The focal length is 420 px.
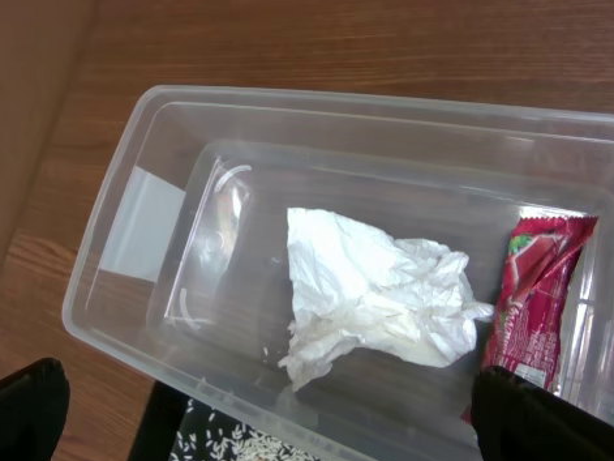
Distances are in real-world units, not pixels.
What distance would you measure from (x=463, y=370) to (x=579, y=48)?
0.781 feet

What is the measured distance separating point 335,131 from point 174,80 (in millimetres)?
251

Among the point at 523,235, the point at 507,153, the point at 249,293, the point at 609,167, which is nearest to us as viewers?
the point at 609,167

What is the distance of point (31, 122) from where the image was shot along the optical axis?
479 mm

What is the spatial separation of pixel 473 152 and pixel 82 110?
17.50 inches

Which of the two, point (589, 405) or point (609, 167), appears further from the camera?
point (589, 405)

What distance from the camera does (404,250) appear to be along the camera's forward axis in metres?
0.278

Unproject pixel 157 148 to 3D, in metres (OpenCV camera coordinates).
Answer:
(-0.117, -0.064, 0.322)

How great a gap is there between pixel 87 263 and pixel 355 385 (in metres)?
0.208

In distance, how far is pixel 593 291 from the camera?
26.4 cm

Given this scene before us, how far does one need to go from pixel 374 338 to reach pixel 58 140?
1.461ft

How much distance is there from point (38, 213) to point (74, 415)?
0.234 metres

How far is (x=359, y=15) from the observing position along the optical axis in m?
0.385

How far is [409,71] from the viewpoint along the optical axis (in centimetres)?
35.4

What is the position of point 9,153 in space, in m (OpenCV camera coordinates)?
(-0.345, -0.089, 0.462)

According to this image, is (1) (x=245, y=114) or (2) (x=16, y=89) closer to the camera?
(1) (x=245, y=114)

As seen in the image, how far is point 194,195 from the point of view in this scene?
370mm

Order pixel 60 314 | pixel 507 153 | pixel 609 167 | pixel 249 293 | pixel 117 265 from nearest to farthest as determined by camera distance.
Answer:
pixel 609 167 → pixel 507 153 → pixel 117 265 → pixel 249 293 → pixel 60 314

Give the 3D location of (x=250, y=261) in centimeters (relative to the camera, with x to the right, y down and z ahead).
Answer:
(-4.8, 2.6, 35.2)

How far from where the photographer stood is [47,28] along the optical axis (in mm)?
479

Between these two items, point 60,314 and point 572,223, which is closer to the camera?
point 572,223

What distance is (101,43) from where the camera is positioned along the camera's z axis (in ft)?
1.668

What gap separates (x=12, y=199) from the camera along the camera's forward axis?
47.2cm
